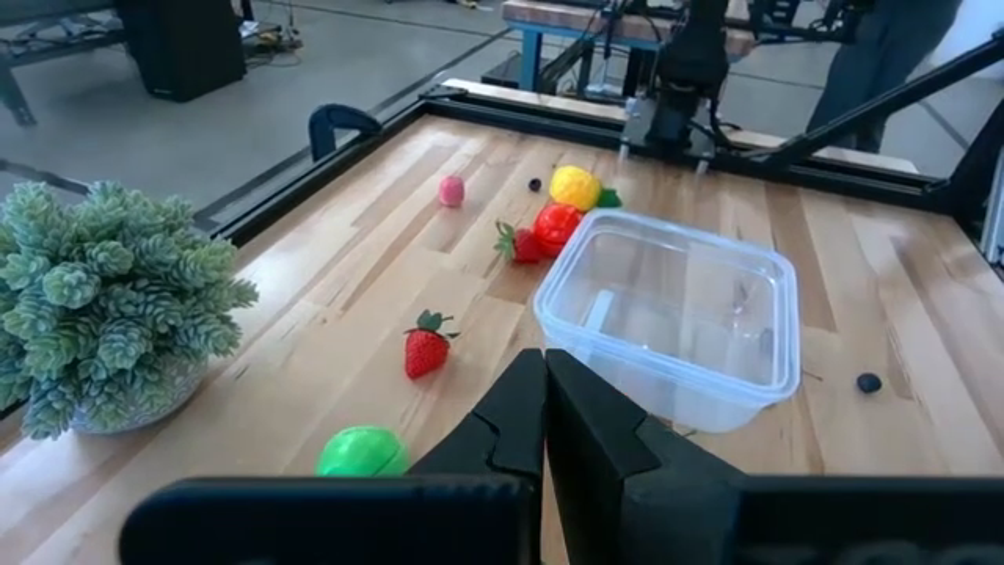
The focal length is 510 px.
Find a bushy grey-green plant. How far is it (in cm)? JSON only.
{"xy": [120, 289], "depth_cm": 25.7}
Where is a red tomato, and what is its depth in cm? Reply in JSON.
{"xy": [559, 218], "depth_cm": 48.8}
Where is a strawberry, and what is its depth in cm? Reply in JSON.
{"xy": [427, 346], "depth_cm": 36.5}
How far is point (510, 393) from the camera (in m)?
0.082
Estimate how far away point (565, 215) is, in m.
0.490
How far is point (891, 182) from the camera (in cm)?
67.2
